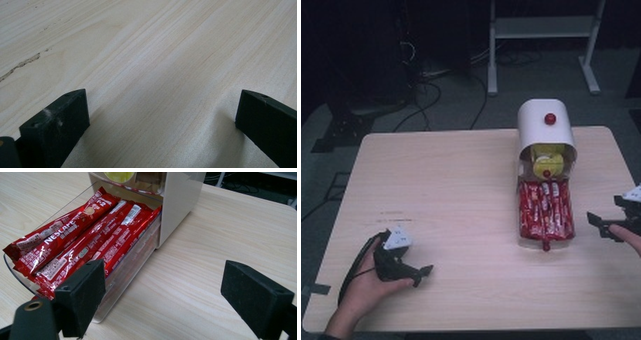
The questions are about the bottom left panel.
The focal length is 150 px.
depth excess of the point at (113, 186) over the point at (230, 270) (meters):
0.120
the point at (255, 292) depth (meters):
0.071
3D distance between the point at (265, 215) and the point at (217, 222) (meters):
0.115
dist the point at (65, 208) to the point at (176, 283) (meters):
0.183
z offset the point at (217, 222) from the point at (65, 208) (meters):
0.102
